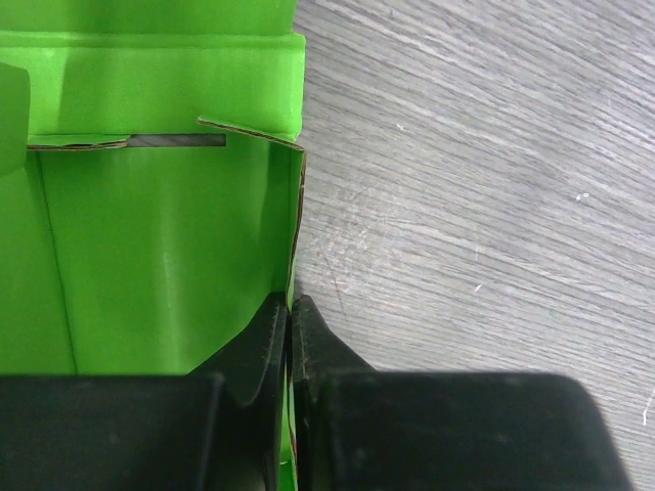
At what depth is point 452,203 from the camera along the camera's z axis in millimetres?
153

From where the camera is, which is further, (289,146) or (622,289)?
(622,289)

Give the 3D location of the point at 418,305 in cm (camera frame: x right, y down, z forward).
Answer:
(3.2, 2.2, 16.2)

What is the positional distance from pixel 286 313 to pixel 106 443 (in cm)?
9.5

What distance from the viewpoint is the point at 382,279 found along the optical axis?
6.15 inches

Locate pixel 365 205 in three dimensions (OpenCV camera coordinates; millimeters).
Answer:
(12, -13, 147)

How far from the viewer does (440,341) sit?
6.64 inches

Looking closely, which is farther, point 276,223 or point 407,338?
point 407,338

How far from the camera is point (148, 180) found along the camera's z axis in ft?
0.43

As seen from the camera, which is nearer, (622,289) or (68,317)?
(68,317)

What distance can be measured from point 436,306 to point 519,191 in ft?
0.16

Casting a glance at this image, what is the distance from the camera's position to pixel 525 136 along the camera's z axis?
0.15 meters

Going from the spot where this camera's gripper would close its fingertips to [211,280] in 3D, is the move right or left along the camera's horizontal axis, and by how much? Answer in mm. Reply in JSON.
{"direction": "left", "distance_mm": 24}

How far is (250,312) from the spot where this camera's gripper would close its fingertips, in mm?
13

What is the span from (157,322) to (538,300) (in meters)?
0.14

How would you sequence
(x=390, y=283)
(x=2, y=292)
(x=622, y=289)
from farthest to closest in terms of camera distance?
(x=622, y=289), (x=390, y=283), (x=2, y=292)

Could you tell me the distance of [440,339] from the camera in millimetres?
168

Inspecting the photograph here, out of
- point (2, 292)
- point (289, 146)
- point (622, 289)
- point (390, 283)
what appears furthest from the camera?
point (622, 289)

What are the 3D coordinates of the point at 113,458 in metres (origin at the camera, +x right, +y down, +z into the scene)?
(-0.015, 0.015, 0.029)

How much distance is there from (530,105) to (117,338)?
0.16 m

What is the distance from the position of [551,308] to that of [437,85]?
9.6cm

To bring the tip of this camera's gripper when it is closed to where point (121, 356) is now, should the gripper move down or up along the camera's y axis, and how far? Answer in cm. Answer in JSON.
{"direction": "down", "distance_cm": 1.8}

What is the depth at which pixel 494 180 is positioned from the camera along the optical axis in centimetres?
15.3

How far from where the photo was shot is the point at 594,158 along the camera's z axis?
0.518 ft

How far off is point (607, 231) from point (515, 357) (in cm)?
5.8

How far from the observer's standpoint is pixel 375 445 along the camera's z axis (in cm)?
3.1

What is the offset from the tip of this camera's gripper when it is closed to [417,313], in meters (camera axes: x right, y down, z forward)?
(0.046, 0.005, 0.014)
